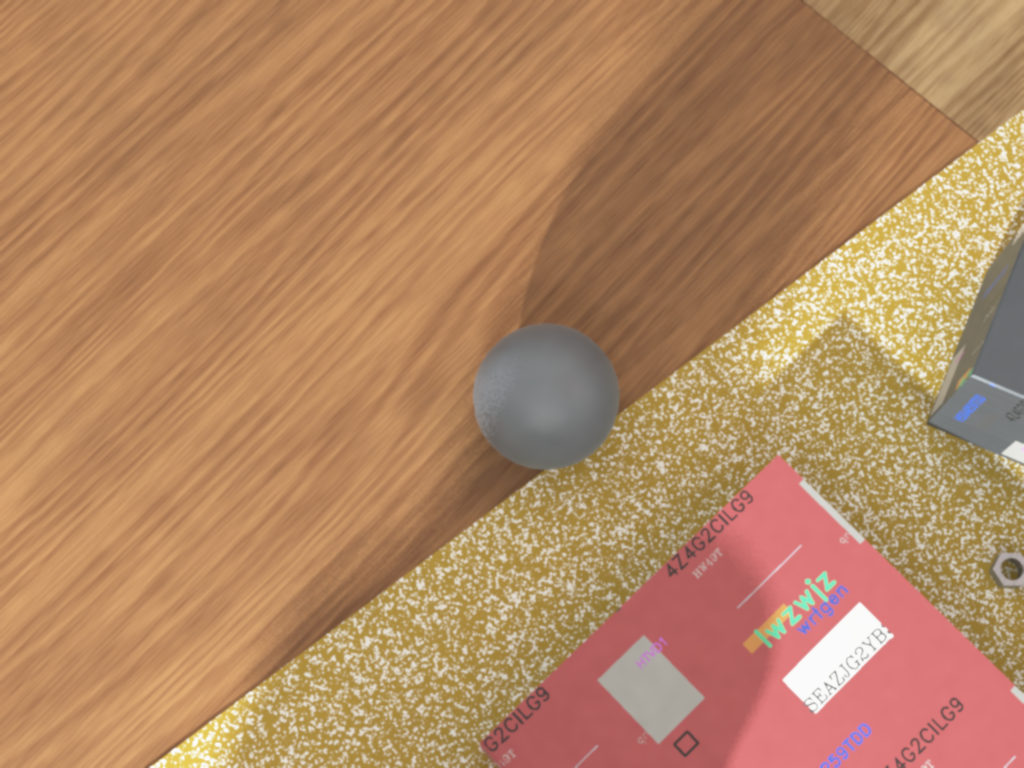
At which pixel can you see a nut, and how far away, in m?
(998, 575), 0.649 m

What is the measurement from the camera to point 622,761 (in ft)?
1.989

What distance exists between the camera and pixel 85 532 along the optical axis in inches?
26.11

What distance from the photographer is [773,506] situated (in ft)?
2.075

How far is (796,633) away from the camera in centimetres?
61.9

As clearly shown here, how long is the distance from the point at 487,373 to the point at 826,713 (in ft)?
0.581

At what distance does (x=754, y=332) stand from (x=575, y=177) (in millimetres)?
100

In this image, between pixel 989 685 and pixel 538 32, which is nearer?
pixel 989 685

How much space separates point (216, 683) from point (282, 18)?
0.287 metres

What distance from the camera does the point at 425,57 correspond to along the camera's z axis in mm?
721

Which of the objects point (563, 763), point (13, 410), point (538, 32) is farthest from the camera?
point (538, 32)

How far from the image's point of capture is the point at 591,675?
61.5 cm

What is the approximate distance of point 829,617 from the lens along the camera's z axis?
0.621 m

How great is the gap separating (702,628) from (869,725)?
0.069 m

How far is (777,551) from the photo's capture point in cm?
62.8

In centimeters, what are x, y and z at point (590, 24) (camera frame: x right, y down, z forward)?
(3.4, -15.6, 72.6)

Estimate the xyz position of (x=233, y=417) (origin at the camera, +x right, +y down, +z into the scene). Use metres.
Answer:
(-0.113, 0.014, 0.676)

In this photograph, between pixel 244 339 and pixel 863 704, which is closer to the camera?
pixel 863 704
